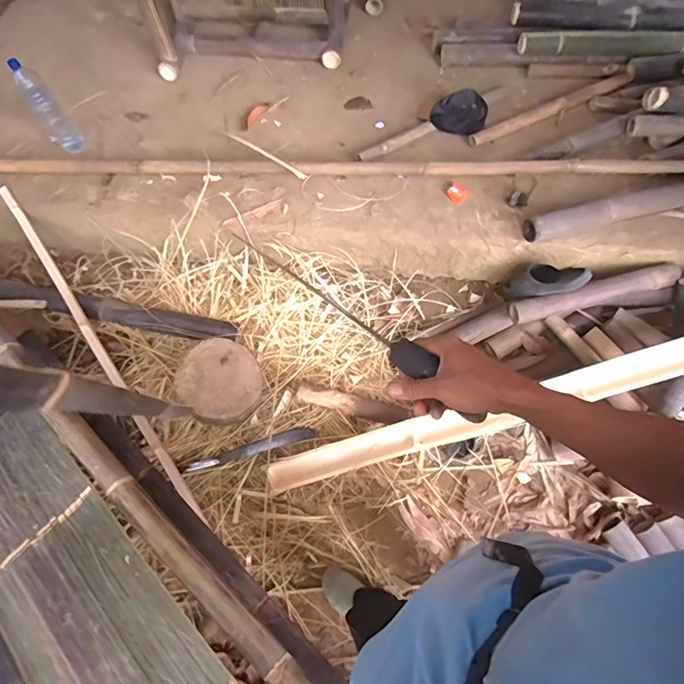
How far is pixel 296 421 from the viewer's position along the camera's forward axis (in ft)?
4.629

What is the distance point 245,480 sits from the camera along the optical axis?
1345 mm

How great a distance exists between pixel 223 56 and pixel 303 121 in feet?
1.581

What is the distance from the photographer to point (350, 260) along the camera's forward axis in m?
1.490

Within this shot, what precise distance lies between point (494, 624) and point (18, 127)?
6.908 ft

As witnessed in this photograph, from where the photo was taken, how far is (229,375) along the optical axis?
1.297 meters

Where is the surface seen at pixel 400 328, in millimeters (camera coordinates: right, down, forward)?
(202, -45, 1500)

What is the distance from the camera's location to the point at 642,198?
4.283ft

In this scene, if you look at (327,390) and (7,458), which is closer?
(7,458)

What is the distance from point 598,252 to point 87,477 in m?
1.550

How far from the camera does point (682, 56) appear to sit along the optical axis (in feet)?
5.030

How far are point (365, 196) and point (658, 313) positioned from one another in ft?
3.379

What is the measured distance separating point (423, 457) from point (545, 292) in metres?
0.632

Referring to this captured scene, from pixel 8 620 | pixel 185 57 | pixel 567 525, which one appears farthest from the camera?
pixel 185 57

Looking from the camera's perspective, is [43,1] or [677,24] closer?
[677,24]

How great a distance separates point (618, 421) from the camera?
0.408 m

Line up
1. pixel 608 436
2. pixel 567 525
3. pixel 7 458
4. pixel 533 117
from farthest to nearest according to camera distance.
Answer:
pixel 533 117
pixel 567 525
pixel 7 458
pixel 608 436

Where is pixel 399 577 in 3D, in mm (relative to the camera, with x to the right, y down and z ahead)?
(161, 663, 1223)

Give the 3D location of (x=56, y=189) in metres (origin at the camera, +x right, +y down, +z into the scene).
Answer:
(-0.983, -0.526, 1.503)

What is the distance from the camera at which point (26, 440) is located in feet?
3.545

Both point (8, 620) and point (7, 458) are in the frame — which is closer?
point (8, 620)

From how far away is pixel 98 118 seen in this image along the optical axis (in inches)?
63.48

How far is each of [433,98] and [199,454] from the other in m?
1.480
